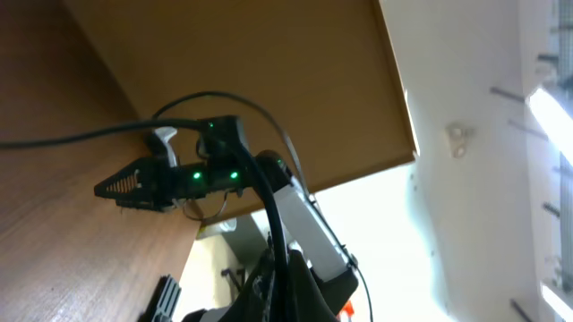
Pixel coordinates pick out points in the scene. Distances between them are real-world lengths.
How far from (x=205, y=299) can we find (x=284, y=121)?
2013 millimetres

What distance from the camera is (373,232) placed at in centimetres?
307.6

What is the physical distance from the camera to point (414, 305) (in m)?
3.44

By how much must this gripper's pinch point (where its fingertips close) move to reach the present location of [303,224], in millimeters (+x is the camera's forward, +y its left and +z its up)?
(375, -27, -67)

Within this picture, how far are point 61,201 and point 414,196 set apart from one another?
9.522 feet

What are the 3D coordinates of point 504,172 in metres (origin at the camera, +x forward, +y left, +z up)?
(2.711, -2.048, -0.100)

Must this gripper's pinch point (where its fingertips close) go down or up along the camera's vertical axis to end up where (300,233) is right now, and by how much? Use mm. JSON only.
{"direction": "down", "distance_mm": 84}

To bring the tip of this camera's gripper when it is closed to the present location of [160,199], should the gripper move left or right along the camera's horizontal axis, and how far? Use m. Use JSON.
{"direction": "left", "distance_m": 0.190}

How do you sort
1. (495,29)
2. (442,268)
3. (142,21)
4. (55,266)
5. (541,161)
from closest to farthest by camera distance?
(55,266) < (142,21) < (495,29) < (541,161) < (442,268)

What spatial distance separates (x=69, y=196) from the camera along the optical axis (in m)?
0.58

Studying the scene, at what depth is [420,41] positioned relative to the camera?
230.8 cm

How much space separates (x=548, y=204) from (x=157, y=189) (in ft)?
10.71

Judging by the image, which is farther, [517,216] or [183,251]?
[517,216]

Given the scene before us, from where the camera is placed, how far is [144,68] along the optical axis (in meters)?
0.87

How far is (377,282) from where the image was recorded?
10.916 feet

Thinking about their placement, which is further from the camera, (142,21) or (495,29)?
(495,29)

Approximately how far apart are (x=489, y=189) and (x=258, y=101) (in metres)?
2.83

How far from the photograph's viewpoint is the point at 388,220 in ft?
9.87

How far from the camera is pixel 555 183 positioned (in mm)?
2329

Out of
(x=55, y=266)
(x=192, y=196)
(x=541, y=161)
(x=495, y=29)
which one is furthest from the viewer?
(x=541, y=161)

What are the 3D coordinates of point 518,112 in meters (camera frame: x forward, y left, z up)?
(2.475, -1.995, 0.425)

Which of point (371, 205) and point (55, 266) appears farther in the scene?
point (371, 205)

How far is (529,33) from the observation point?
2.08 meters

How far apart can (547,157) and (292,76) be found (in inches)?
101.03

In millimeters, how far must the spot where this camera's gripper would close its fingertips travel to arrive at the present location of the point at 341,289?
424

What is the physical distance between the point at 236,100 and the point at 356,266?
60.9 cm

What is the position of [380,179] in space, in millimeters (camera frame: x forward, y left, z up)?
(2834, -915, -173)
